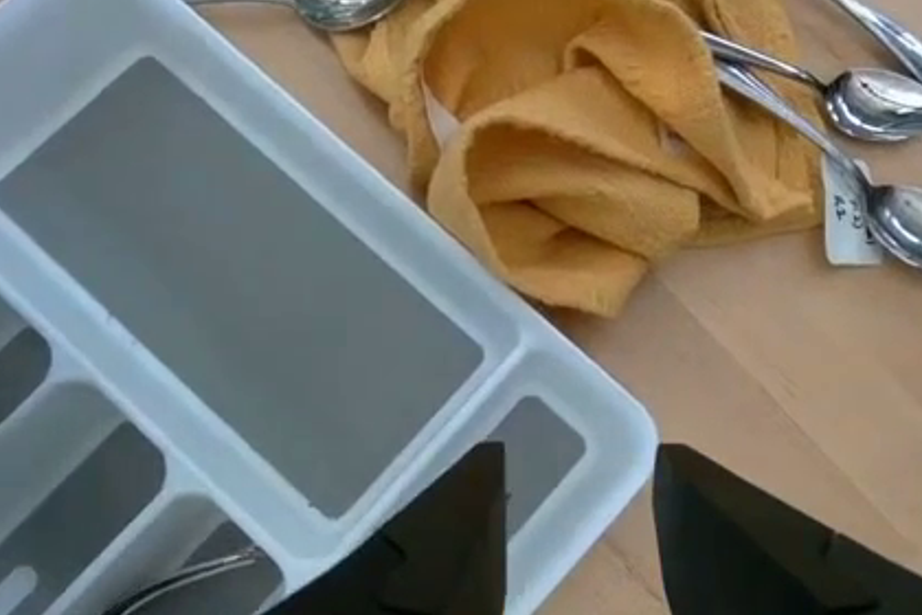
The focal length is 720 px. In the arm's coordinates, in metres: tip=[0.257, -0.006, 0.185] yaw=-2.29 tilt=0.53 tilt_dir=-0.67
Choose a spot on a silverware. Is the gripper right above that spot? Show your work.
Silverware: at (914, 51)
Going straight down, the gripper lands at: (554, 479)
Gap right in the image ≈ 0.171 m
Gap up in the image ≈ 0.201 m
Image right, in the arm's axes = (cos(yaw), sin(yaw)) = (cos(-2.29), sin(-2.29)) = (-0.659, -0.752)
Image up, in the arm's axes = (-sin(yaw), cos(yaw)) = (0.752, -0.659)
Move = gap right × image right + gap up × image up = 0.171 × (-0.659, -0.752) + 0.201 × (0.752, -0.659) = (0.038, -0.261) m
Goal = tip + move = (0.257, -0.006) + (0.038, -0.261) = (0.295, -0.267) m
Length of the move = √(0.038² + (-0.261)²) = 0.264 m
Lined up (within 0.02 m)? 0.264 ≥ 0.02, so no
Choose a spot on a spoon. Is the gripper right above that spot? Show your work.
Spoon: at (881, 106)
Going straight down, the gripper lands at: (554, 479)
Gap right in the image ≈ 0.149 m
Gap up in the image ≈ 0.167 m
Image right, in the arm's axes = (cos(yaw), sin(yaw)) = (cos(-2.29), sin(-2.29)) = (-0.659, -0.752)
Image up, in the arm's axes = (-sin(yaw), cos(yaw)) = (0.752, -0.659)
Move = gap right × image right + gap up × image up = 0.149 × (-0.659, -0.752) + 0.167 × (0.752, -0.659) = (0.027, -0.222) m
Goal = tip + move = (0.257, -0.006) + (0.027, -0.222) = (0.284, -0.228) m
Length of the move = √(0.027² + (-0.222)²) = 0.224 m
Lined up (within 0.02 m)? 0.224 ≥ 0.02, so no
